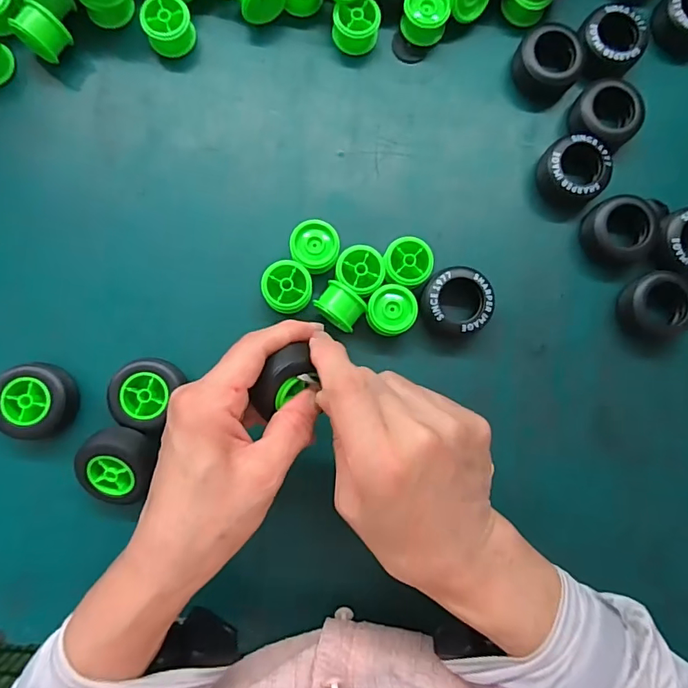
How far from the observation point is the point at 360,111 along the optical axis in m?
0.36

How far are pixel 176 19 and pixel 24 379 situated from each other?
267 millimetres

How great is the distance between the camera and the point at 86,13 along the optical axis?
34.8 centimetres

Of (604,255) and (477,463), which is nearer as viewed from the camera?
(477,463)

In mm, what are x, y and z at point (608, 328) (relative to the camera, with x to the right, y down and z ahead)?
(199, -12, 361)

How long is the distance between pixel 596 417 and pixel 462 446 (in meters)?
0.18

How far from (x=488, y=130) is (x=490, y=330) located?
0.496ft

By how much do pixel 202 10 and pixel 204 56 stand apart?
37mm

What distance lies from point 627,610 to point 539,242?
0.804 ft

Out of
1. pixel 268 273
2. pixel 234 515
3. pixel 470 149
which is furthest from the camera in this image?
pixel 470 149

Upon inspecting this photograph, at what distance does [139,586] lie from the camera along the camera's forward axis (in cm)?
21.9

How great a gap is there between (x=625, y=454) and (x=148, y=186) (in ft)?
1.31

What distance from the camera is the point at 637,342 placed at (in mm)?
356

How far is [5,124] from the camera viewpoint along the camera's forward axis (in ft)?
1.12

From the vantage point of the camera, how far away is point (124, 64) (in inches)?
13.93

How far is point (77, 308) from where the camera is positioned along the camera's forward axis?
33.8 centimetres

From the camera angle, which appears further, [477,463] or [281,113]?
[281,113]

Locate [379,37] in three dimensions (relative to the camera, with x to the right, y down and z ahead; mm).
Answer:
(27, -235, 366)

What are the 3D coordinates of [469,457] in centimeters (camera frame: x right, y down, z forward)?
(6.2, 5.6, 23.5)

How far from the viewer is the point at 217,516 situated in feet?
0.72

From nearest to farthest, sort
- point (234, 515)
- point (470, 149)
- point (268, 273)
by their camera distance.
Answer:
point (234, 515), point (268, 273), point (470, 149)

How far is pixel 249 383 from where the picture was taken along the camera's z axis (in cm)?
24.4

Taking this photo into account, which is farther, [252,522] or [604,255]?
[604,255]
